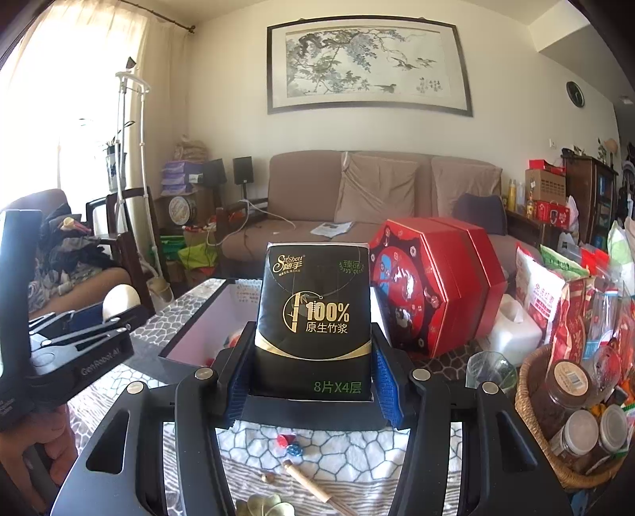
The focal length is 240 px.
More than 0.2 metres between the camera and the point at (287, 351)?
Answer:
Nope
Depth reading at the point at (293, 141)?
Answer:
1.81 metres
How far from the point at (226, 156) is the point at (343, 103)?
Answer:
1.11 metres
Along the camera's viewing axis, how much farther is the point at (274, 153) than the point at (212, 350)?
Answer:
1.41 metres
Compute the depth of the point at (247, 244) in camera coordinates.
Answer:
1.29 metres
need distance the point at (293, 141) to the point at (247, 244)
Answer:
1.04 metres
